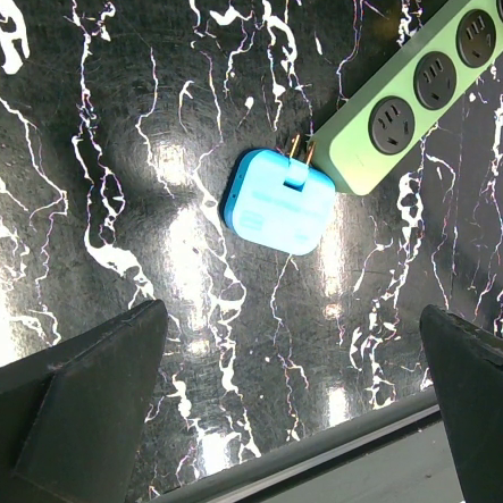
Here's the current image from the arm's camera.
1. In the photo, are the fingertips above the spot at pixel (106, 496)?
Yes.
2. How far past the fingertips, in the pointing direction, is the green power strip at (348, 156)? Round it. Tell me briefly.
About 0.15 metres, forward only.
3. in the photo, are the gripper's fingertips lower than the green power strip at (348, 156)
Yes.
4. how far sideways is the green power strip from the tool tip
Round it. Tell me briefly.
Just about 0.03 metres to the right.
